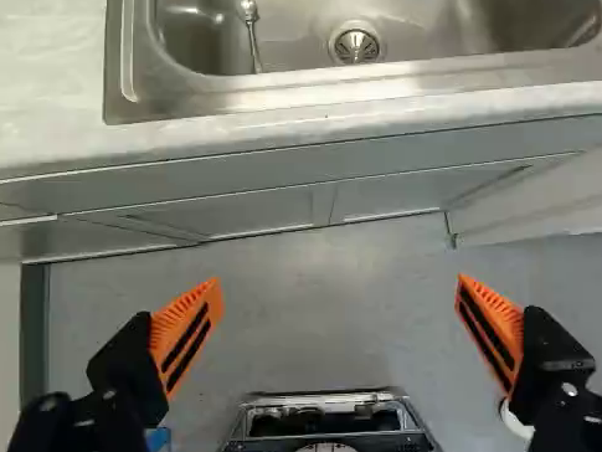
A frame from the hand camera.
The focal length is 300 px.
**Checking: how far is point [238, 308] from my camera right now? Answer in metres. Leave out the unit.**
1.152

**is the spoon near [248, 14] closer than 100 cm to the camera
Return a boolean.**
True

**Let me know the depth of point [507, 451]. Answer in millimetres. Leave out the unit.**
1020

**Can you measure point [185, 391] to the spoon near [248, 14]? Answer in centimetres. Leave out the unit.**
117.5

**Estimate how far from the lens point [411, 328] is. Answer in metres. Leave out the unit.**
1.104

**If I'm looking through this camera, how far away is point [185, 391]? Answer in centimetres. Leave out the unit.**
112.3

